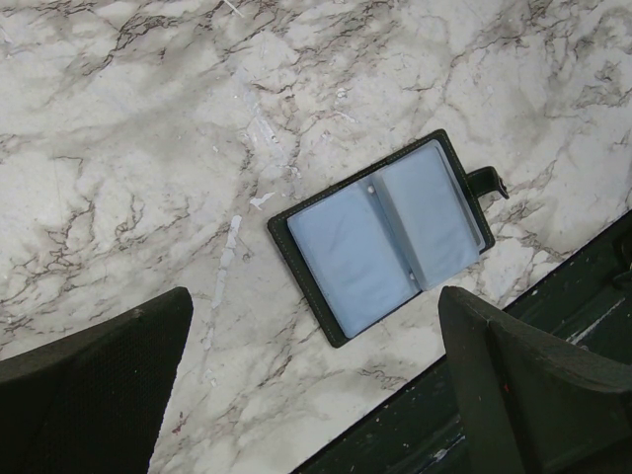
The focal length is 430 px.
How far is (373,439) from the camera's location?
0.317m

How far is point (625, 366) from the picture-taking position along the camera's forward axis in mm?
77

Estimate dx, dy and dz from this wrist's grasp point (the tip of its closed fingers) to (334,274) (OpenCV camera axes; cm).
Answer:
(1.3, 0.5, 15.0)

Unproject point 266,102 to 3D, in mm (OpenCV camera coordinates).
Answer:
(-34, -92, 295)

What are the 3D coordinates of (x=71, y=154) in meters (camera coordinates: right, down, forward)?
(-0.146, -0.049, 0.263)

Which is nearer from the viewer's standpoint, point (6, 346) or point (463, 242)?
point (6, 346)

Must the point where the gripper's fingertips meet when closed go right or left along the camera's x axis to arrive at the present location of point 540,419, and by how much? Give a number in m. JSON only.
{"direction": "right", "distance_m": 0.042}

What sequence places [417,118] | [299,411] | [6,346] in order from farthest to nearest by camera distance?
[417,118] > [299,411] > [6,346]

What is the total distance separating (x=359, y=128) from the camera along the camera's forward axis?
313 millimetres

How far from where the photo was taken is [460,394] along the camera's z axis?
0.125 m

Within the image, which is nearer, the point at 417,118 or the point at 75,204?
the point at 75,204

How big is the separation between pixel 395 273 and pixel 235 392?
13.9 cm

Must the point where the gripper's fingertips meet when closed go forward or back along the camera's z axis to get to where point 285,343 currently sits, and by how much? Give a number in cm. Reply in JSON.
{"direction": "forward", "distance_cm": 15.0}

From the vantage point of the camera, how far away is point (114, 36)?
270 millimetres

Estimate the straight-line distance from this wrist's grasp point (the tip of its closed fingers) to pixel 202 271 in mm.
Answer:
153

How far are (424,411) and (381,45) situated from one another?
28.1 centimetres

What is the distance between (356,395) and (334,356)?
35mm

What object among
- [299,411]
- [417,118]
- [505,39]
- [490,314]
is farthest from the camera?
[505,39]

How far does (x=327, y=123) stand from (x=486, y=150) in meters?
0.136

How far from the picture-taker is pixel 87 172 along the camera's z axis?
0.870ft

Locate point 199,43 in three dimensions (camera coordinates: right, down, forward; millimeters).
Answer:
(-75, -126, 283)

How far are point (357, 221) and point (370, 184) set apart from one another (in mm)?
29

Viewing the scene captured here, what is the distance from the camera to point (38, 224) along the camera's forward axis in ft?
0.847

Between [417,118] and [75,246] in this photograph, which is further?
[417,118]

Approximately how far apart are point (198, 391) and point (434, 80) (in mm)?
284

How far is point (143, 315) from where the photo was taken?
11.4 centimetres

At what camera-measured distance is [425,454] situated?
12.92 inches
